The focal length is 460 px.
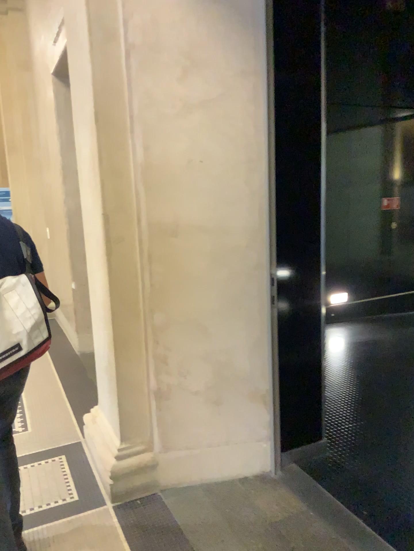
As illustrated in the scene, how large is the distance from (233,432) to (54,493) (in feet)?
3.36

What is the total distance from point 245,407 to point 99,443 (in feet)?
3.06

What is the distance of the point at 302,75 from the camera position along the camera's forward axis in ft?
7.66

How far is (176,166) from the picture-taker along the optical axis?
7.32ft

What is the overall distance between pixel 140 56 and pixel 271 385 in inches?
70.5

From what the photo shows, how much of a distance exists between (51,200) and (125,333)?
9.04 ft

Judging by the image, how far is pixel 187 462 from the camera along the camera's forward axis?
98.0 inches

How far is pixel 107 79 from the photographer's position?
2.16 m

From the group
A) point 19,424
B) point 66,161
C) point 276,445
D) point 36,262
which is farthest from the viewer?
point 66,161

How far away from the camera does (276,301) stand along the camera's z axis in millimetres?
2445

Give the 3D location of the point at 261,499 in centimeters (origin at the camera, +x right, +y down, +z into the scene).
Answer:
(27, 116, 236)

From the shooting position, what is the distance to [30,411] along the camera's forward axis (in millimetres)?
3287

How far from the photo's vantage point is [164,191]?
2.25m

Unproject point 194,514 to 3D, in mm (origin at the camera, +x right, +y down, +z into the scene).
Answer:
(-68, 1183, 2250)

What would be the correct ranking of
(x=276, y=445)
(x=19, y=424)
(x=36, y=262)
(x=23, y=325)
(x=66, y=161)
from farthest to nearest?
(x=66, y=161) > (x=19, y=424) > (x=276, y=445) > (x=36, y=262) > (x=23, y=325)

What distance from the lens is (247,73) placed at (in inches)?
87.1

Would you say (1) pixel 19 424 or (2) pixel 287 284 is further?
(1) pixel 19 424

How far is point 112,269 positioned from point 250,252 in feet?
2.32

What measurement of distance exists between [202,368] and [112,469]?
70 centimetres

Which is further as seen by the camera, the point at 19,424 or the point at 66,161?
the point at 66,161

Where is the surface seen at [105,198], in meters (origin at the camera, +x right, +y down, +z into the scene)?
(-0.50, -0.37, 2.25)

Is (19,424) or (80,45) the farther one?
(19,424)

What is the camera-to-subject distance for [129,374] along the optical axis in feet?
7.91
